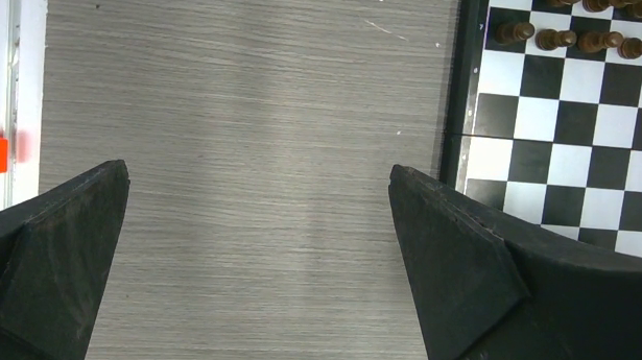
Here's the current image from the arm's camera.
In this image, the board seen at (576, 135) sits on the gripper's right.
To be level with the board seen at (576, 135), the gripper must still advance 12 centimetres.
